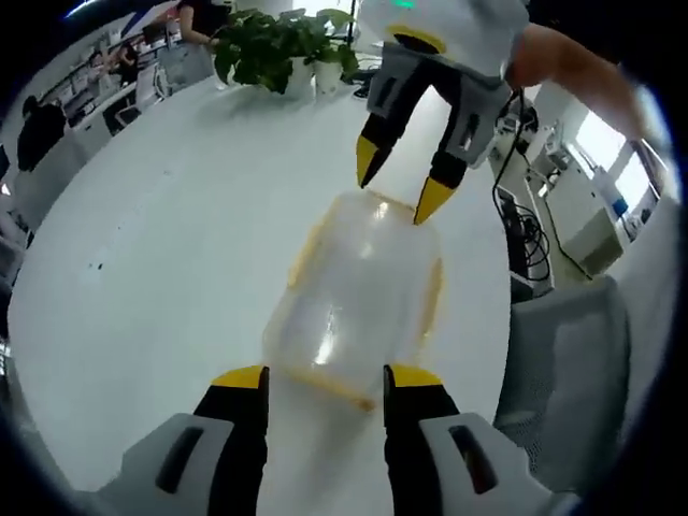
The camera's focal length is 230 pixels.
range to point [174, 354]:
18.5 centimeters
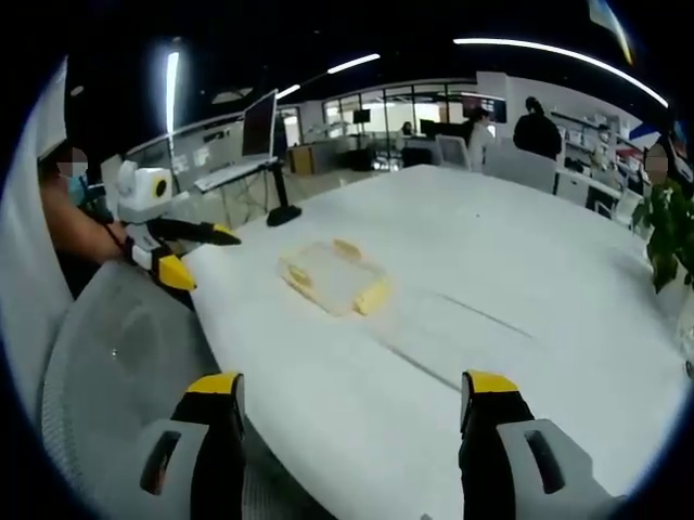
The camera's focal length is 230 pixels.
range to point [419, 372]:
20.3 centimeters
